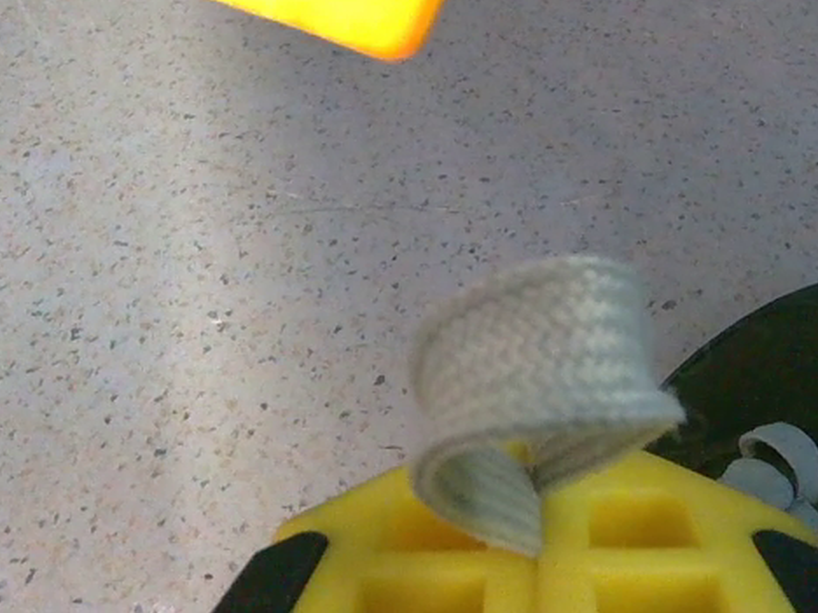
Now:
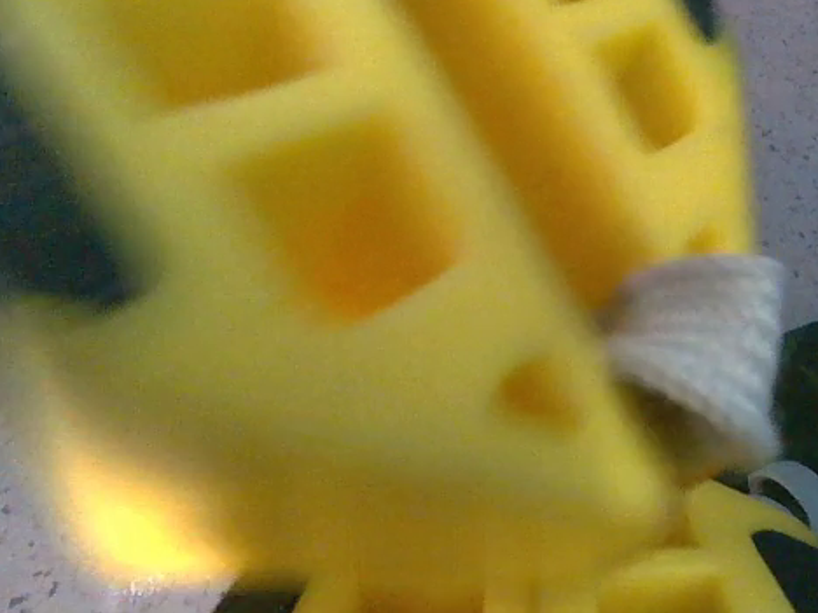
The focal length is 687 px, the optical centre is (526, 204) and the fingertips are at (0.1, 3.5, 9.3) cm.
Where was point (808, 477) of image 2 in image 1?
[798, 438]
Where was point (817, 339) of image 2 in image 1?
[807, 303]
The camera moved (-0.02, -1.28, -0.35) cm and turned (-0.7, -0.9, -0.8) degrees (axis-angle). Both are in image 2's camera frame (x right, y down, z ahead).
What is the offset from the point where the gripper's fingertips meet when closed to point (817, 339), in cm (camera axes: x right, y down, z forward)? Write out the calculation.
Same point in image 1: (807, 303)
Lens distortion: small
Without the rotation = (807, 303) rotated by (0.7, 0.9, 0.8) degrees = (818, 299)
Disparity in y = 299 - 339 = -40 px
Pixels from centre = 299 - 204 = 95 px
Depth = (focal length · move down - pixels from centre · move ahead) / disparity = (687 · (-1.28) - 95 · (-0.35)) / (-40) = (-879.36 - (-33.25)) / (-40) = -846.11 / (-40) = 21.2 cm
Right of the camera = (x - centre x) · depth / focal length = (817 - 526) · 21.2 / 687 = 9.0 cm
Down from the camera = (y - centre y) · depth / focal length = (339 - 204) · 21.2 / 687 = 4.2 cm
From the fingertips = (right, down, depth) - fingertips = (9.0, 4.2, 21.2) - (0.1, 3.5, 9.3) = (8.9, 0.7, 11.9) cm
Would closing now pinch that exact spot? no
